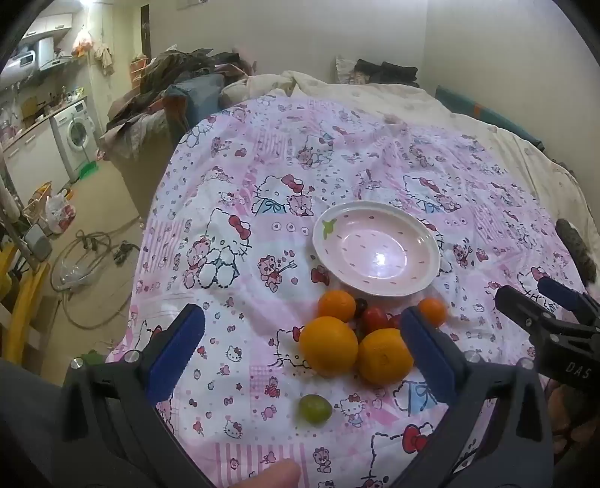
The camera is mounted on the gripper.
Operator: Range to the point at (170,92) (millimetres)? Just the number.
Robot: 365
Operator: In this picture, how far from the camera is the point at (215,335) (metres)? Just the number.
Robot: 0.22
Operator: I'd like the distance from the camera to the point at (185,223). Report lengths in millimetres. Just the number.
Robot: 350
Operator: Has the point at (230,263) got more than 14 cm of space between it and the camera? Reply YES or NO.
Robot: YES
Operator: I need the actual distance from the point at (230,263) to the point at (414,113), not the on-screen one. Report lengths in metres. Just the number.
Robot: 1.20
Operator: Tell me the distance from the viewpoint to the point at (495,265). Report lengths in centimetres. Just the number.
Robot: 32
